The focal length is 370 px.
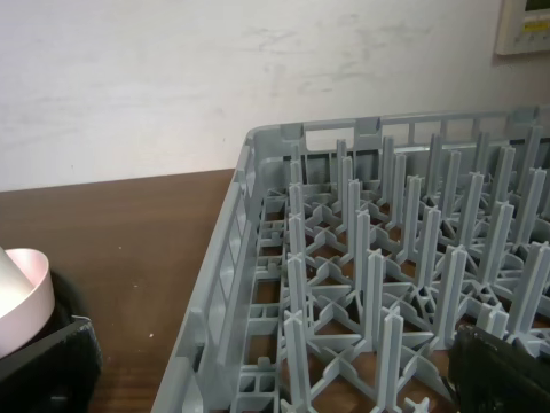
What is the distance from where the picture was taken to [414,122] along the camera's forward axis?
45.8 centimetres

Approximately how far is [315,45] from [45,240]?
0.461 m

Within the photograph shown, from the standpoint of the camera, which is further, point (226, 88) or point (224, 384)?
point (226, 88)

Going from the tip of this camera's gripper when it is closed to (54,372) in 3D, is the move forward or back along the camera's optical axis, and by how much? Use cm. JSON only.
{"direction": "back", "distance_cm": 1.9}

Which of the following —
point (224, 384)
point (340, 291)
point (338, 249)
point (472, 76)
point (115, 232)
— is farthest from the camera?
point (472, 76)

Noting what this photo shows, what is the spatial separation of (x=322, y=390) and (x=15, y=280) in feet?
0.903

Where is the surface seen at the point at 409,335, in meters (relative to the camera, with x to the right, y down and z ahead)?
(0.101, 0.097, 0.279)

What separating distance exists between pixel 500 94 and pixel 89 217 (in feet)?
2.105

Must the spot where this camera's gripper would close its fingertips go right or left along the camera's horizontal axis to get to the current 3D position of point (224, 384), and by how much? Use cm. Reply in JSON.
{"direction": "left", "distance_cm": 3.1}

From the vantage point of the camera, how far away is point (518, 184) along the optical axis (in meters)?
0.439

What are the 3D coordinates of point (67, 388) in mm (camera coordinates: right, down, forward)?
(-46, 40, 81)

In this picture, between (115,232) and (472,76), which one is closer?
(115,232)

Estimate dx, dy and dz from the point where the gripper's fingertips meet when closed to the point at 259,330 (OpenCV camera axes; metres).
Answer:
(-0.012, 0.066, 0.206)

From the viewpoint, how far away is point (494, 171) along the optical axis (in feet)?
1.457

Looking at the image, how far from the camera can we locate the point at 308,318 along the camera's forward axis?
0.298m

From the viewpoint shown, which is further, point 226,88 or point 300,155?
point 226,88

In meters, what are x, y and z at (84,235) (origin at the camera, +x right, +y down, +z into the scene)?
(-0.253, 0.039, 0.490)

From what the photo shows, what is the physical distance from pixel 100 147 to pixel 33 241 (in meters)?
0.192

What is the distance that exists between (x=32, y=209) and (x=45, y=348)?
0.601 m

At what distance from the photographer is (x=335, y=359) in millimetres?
263

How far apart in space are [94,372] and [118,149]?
580mm

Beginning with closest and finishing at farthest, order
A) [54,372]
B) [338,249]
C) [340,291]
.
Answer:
[54,372] → [340,291] → [338,249]

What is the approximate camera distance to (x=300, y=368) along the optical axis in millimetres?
214

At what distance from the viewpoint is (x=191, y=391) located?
17.8 cm

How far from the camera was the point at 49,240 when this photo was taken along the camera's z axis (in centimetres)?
49.0

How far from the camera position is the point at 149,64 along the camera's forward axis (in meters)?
0.549

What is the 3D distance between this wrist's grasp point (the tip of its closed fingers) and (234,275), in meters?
0.189
